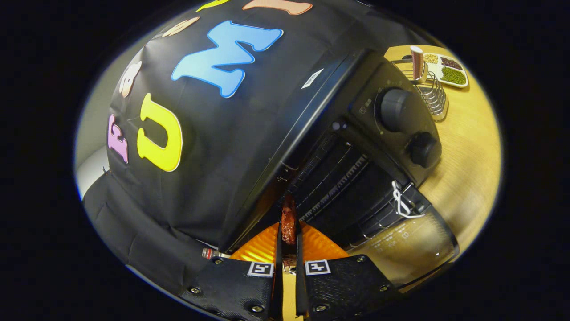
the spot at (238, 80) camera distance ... 32.9 centimetres
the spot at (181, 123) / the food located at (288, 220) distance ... 48.6 centimetres
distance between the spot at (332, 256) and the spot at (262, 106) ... 40.0 centimetres
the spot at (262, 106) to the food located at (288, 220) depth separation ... 25.7 centimetres
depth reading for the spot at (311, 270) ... 5.5 centimetres
